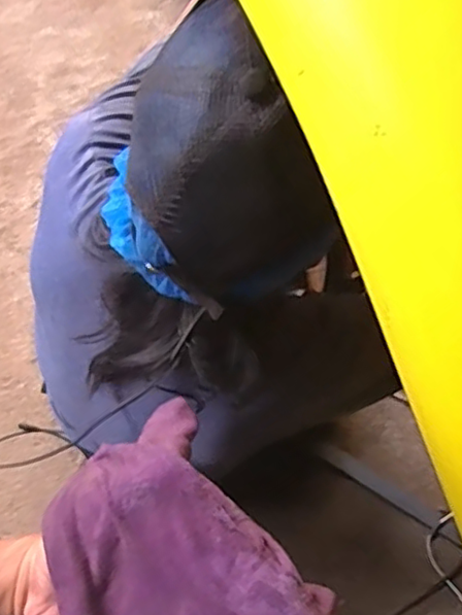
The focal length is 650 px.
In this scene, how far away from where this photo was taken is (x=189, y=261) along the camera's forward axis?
49.0 cm

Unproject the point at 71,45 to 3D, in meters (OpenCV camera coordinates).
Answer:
(-0.438, -0.684, 1.861)

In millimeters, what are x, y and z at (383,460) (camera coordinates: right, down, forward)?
(334, 347, 1466)

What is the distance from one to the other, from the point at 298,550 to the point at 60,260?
947mm

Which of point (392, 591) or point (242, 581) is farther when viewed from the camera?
point (392, 591)

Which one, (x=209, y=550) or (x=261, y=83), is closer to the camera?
(x=209, y=550)

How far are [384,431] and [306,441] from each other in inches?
6.73

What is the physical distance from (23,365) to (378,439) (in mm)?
809

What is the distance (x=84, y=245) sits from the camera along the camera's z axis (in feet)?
1.99

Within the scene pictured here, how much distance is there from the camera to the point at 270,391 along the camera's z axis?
0.61 m

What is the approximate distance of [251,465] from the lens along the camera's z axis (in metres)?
1.45

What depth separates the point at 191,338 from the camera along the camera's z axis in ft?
1.86

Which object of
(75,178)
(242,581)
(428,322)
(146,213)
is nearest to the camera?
(242,581)

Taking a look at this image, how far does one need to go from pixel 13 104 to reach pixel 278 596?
5.587 ft

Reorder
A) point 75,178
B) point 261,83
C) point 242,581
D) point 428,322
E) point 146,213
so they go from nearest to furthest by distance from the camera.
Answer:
point 242,581 < point 428,322 < point 261,83 < point 146,213 < point 75,178

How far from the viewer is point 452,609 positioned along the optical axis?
52.42 inches

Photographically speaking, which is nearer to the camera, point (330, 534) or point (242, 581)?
point (242, 581)

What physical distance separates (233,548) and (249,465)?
116.3cm

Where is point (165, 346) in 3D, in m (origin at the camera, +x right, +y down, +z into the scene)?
(-0.059, 0.036, 0.582)

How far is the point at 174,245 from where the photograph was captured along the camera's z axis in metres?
0.48

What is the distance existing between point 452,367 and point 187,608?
19.1cm

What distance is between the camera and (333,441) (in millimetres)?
1424

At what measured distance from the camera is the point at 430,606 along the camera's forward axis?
132.2 centimetres
